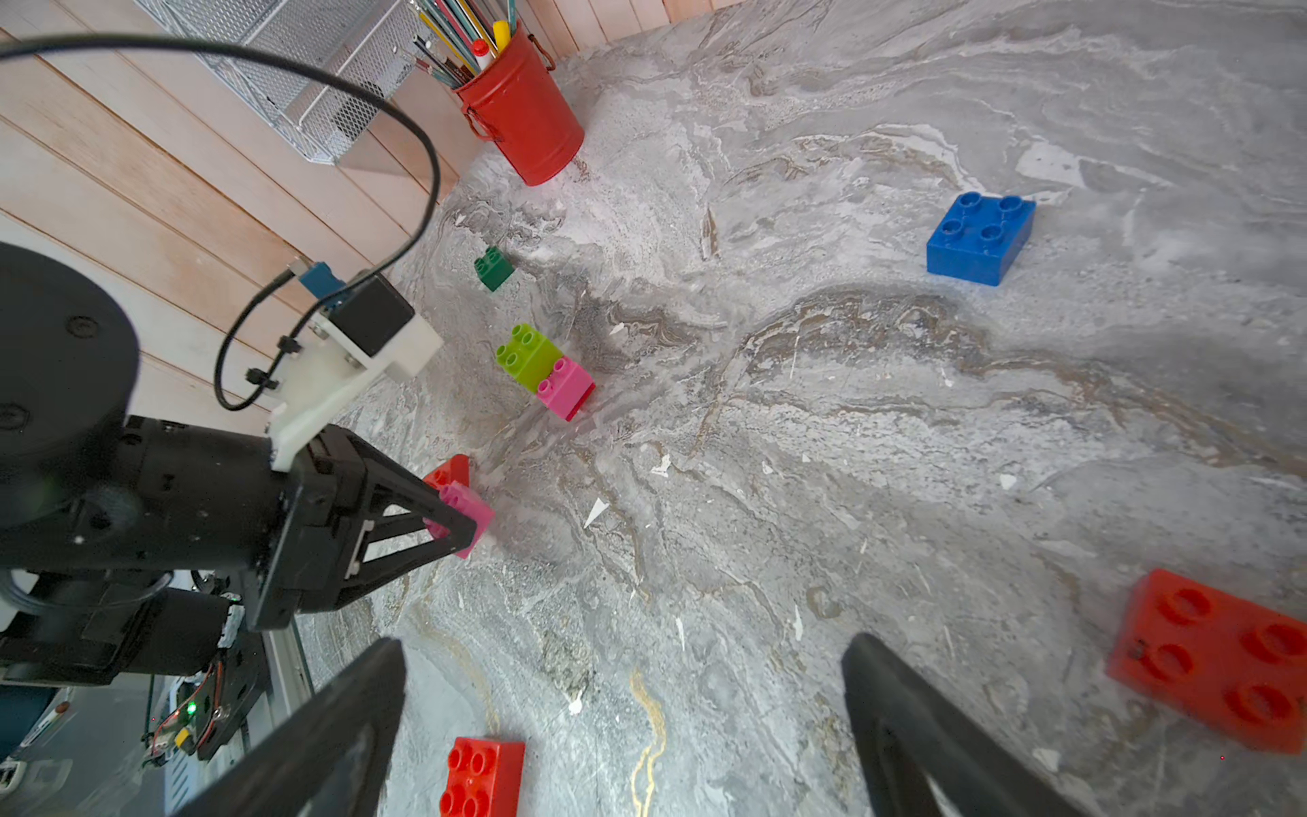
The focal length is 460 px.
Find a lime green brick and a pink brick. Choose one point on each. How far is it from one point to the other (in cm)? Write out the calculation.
Lime green brick: pixel (528, 355), depth ≈ 29.4 cm
Pink brick: pixel (569, 384), depth ≈ 29.8 cm
Gap in the image plane ≈ 3.1 cm
Depth gap = 29.8 - 29.4 = 0.4 cm
Straight-line distance = √(gap in the image plane² + depth gap²) = √(3.1² + 0.4²) = 3.1 cm
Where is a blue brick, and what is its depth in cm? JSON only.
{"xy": [982, 233], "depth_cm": 21.3}
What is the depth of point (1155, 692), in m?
0.14
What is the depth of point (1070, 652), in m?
0.15
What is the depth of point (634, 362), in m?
0.33
